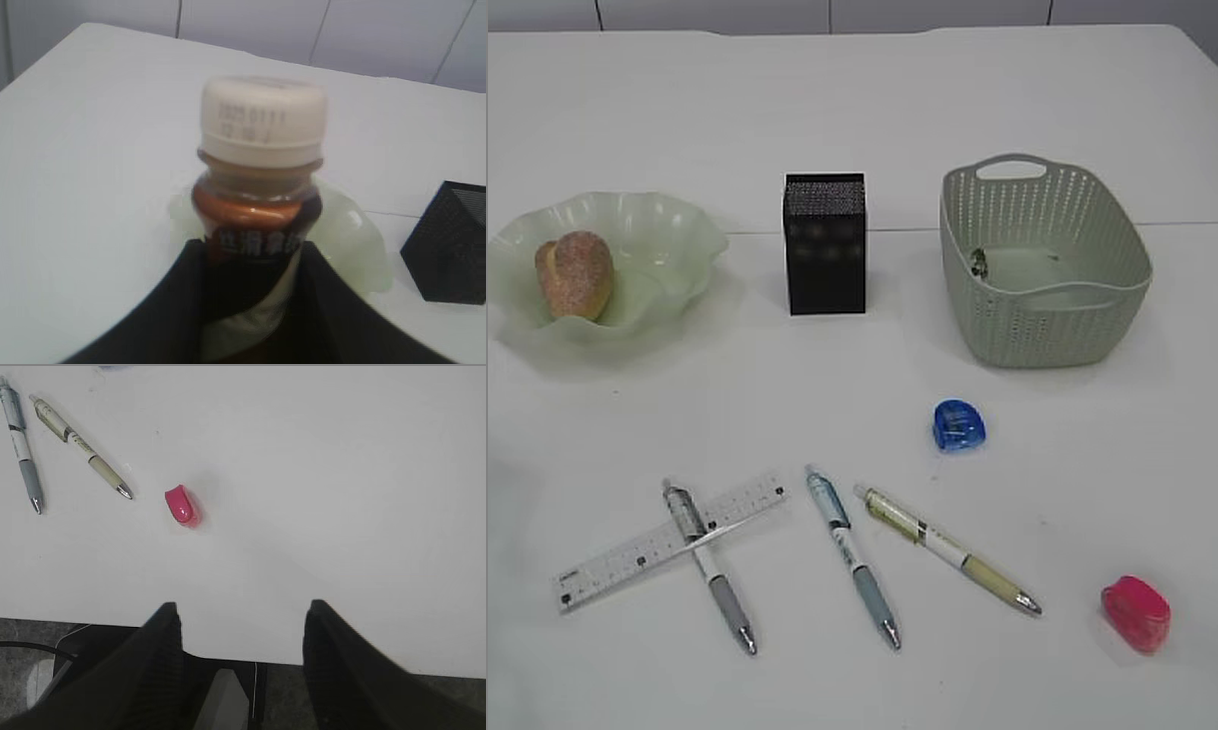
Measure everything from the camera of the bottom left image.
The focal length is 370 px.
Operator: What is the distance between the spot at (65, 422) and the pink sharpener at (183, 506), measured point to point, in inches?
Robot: They're about 6.3 in apart.
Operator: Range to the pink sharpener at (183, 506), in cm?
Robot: 33.1 cm or so.
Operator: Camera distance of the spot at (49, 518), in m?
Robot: Maybe 0.376 m.
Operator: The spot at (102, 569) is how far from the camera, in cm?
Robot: Depth: 36.8 cm.
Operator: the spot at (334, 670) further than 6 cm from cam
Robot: yes
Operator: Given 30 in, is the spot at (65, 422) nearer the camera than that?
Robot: yes
